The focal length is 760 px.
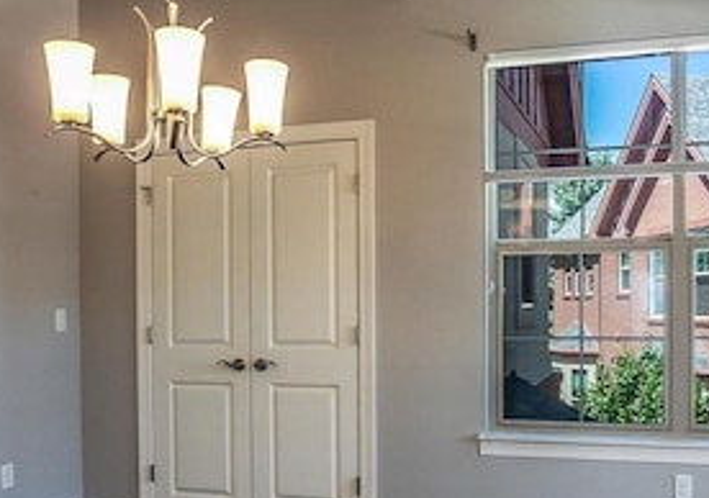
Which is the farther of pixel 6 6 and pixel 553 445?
pixel 6 6

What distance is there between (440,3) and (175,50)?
1705mm

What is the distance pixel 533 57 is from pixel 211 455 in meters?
2.49

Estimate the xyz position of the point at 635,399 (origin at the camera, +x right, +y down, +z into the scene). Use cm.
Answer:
(127, 68, 326)

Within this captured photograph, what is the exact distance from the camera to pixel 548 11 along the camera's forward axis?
349 centimetres

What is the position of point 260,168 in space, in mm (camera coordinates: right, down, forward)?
(-446, -374, 3963)

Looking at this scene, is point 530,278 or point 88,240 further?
point 88,240

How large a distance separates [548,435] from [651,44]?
5.77 feet

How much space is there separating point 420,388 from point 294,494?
857 millimetres

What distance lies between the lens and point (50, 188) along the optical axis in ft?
13.7

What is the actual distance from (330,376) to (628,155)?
67.9 inches

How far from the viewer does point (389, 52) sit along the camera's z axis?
12.3 feet

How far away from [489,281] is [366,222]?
0.65 metres

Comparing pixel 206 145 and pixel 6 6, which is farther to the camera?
pixel 6 6

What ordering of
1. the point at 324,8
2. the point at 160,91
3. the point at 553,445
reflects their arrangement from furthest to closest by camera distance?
1. the point at 324,8
2. the point at 553,445
3. the point at 160,91

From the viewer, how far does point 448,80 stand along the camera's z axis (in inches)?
142

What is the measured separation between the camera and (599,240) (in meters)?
3.36

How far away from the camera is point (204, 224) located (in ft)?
13.3

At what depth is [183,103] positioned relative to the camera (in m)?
2.36

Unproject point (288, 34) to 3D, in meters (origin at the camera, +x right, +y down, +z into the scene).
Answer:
(-0.29, -1.00, 3.95)

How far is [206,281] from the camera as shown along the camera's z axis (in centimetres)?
402

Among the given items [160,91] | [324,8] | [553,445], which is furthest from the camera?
[324,8]

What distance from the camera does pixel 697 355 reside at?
316cm
